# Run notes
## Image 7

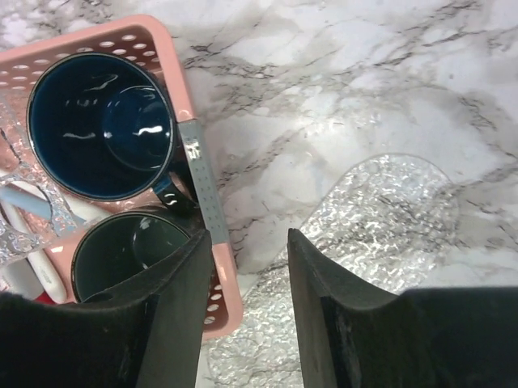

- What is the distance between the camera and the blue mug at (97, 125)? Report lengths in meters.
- Measured from the camera, the blue mug at (97, 125) is 0.252 m away.
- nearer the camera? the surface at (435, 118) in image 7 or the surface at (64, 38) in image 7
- In the depth comparison of the surface at (435, 118) in image 7 and the surface at (64, 38) in image 7, the closer one is the surface at (64, 38) in image 7.
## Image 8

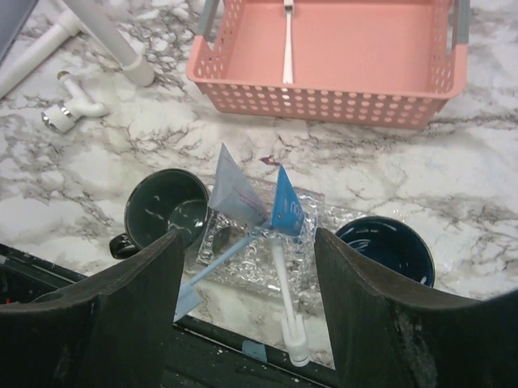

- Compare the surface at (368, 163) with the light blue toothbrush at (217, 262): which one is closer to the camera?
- Comparing the surface at (368, 163) with the light blue toothbrush at (217, 262), the nearer to the camera is the light blue toothbrush at (217, 262).
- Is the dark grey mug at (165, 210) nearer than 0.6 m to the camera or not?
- Yep.
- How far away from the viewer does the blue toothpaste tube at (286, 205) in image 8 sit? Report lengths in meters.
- The distance from the camera to the blue toothpaste tube at (286, 205) in image 8 is 0.247 m.
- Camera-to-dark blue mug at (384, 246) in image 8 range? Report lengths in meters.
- Relative to the camera, the dark blue mug at (384, 246) in image 8 sits at a depth of 0.328 m.
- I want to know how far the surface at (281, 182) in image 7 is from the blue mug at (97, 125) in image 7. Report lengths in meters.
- Measured point to point, the surface at (281, 182) in image 7 and the blue mug at (97, 125) in image 7 are 0.158 m apart.
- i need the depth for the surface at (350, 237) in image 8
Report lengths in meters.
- The surface at (350, 237) in image 8 appears at a camera distance of 0.308 m.
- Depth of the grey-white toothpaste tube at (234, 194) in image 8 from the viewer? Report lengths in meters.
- The grey-white toothpaste tube at (234, 194) in image 8 lies at roughly 0.257 m from the camera.
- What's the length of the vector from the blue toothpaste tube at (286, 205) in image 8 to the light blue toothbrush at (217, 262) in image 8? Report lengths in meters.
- Straight-line distance, the blue toothpaste tube at (286, 205) in image 8 to the light blue toothbrush at (217, 262) in image 8: 0.091 m.
